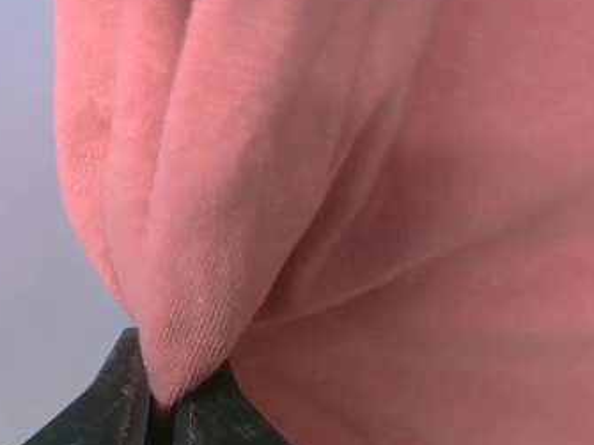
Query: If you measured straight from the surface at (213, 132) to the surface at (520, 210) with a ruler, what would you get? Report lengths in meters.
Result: About 0.115 meters
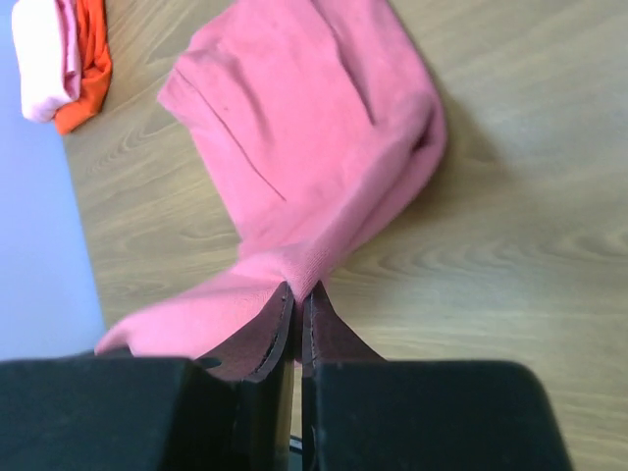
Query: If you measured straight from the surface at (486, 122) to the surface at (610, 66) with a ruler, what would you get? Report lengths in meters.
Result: About 0.066 meters
